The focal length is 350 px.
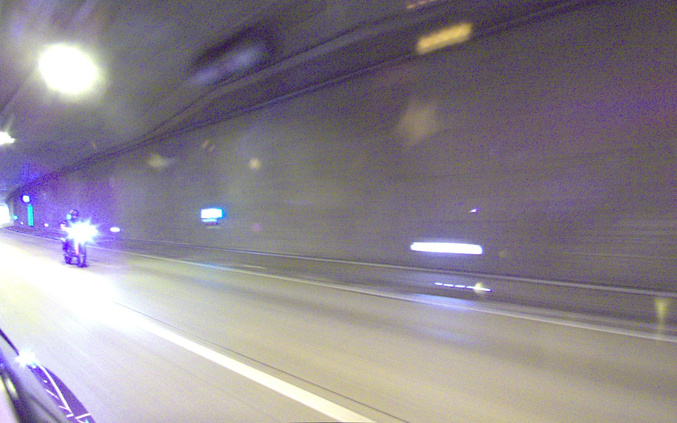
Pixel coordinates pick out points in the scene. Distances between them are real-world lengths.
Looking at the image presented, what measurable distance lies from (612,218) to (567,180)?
86 centimetres

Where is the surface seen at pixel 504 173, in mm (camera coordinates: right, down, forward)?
(3234, -668, 6651)

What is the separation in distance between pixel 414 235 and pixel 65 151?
2178 centimetres

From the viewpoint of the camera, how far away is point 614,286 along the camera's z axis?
566cm

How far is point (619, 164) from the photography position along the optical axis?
18.3ft

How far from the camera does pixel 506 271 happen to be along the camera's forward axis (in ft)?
21.9

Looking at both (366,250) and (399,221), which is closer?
(399,221)

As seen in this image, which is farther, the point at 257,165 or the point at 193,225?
the point at 193,225

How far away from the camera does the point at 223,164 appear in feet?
41.5

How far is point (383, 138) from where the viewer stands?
8313 millimetres

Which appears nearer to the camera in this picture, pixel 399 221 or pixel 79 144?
pixel 399 221

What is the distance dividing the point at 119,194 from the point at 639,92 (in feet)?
72.0

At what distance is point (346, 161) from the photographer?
903cm

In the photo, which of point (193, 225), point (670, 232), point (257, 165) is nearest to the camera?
point (670, 232)

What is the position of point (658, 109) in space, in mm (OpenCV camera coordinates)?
(4889, -1479, 5283)

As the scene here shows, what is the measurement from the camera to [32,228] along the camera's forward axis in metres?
39.0

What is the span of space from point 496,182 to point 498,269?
63.6 inches

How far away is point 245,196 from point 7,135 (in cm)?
1220

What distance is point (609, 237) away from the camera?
5685 millimetres

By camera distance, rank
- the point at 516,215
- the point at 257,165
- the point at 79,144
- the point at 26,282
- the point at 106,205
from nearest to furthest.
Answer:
the point at 516,215 < the point at 26,282 < the point at 257,165 < the point at 79,144 < the point at 106,205

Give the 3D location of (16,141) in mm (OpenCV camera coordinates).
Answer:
(-15503, -3288, 17184)

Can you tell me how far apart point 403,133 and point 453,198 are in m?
1.82

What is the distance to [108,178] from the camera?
67.9ft
